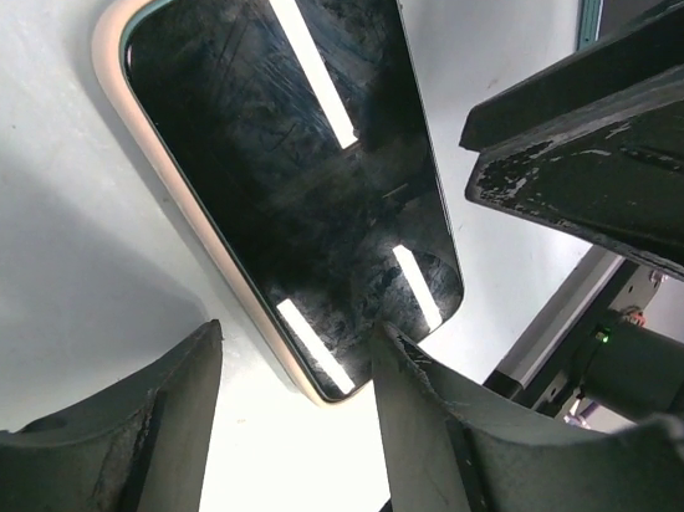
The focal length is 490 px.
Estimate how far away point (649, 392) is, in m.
0.30
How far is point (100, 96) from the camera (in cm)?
10.9
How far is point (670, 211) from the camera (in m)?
0.12
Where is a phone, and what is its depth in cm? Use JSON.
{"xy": [263, 86], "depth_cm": 11.7}
